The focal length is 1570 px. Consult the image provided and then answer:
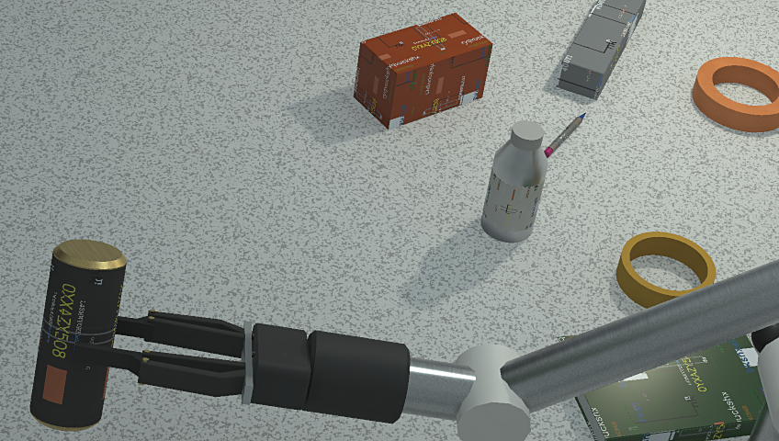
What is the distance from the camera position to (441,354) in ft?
4.583

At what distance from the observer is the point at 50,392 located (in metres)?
1.136

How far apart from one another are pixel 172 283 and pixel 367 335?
0.607ft

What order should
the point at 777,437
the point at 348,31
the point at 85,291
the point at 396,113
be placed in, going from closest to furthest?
the point at 85,291 → the point at 777,437 → the point at 396,113 → the point at 348,31

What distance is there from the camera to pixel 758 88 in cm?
177.9

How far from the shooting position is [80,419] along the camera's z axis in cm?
114.5

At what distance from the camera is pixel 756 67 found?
69.77 inches

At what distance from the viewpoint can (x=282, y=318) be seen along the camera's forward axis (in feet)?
4.614

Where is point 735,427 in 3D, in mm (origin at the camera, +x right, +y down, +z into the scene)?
(299, 179, 1355)

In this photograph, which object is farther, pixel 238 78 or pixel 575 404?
pixel 238 78

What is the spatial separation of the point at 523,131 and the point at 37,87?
0.516 meters

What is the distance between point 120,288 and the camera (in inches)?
44.65

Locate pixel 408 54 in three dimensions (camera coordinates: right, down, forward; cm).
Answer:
(1.9, -17.1, 161.9)

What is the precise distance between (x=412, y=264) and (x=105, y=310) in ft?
1.393

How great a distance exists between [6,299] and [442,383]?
1.430 ft

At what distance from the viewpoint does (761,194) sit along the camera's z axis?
1634 millimetres
